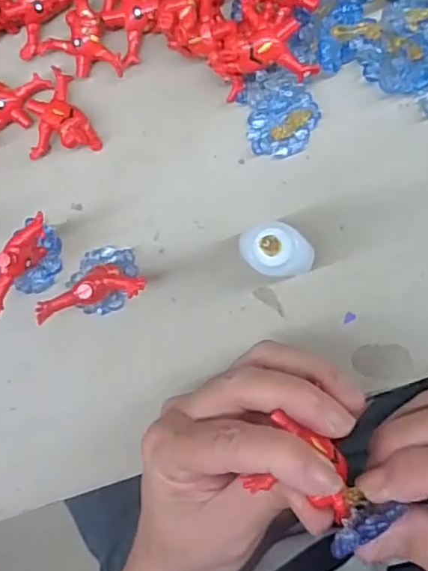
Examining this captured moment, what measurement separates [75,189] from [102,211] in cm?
1.9

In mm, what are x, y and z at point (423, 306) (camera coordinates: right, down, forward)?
(102, 10, 295)

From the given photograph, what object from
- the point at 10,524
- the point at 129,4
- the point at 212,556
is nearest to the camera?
the point at 212,556

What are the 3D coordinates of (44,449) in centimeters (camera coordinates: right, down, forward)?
(-9.0, 8.5, 32.2)

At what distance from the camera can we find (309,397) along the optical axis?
0.22 m

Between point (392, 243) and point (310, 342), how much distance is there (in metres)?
0.06

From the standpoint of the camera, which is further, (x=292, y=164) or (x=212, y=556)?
(x=292, y=164)

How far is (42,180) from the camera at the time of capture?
1.042 ft

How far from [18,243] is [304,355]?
5.59 inches

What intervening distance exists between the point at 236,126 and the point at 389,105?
77mm

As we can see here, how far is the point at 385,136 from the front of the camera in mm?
293

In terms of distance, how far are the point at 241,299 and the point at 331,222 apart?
0.06m

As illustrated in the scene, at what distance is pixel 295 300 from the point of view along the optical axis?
30.3cm

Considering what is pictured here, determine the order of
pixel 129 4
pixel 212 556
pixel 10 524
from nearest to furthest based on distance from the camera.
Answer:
pixel 212 556
pixel 129 4
pixel 10 524

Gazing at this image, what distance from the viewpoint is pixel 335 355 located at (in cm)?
30.1

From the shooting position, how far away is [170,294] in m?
0.31

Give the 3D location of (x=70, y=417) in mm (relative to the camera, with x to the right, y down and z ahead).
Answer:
(-75, 68, 319)

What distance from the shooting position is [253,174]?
0.30 m

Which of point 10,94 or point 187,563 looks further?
point 10,94

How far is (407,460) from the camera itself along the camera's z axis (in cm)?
21.0

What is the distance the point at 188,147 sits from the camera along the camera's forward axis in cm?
30.5

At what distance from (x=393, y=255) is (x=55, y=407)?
0.19m

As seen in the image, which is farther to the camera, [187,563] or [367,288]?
[367,288]
